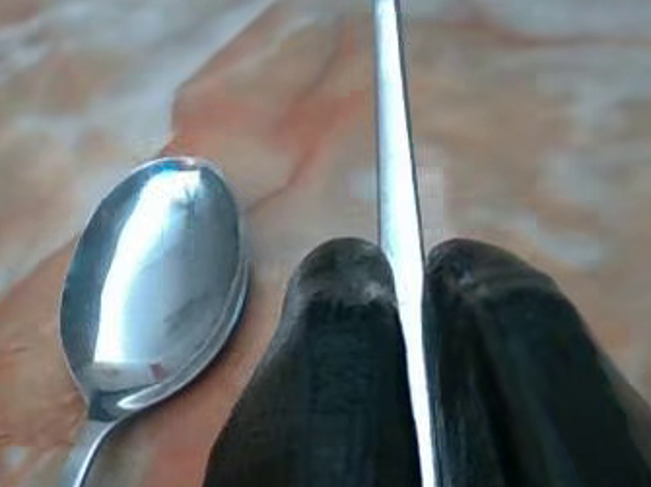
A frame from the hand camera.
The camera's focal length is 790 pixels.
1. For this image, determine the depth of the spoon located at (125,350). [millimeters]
141 millimeters.
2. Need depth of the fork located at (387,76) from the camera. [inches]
5.7 inches.
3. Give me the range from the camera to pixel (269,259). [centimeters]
17.4 centimeters.
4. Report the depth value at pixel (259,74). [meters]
0.219 meters.
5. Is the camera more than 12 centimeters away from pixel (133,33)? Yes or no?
Yes.
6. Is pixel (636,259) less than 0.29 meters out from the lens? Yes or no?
Yes.
